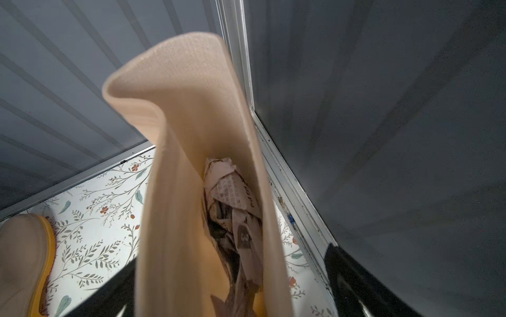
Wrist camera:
- Wrist camera up/down from the gripper's centerline toward the beige boot at <35, 258>: down
- the beige boot at <35, 258> side-to-side offset from the jaws: 14 in to the left
- the beige boot at <35, 258> forward offset from fingertips along the approach axis: 5 in
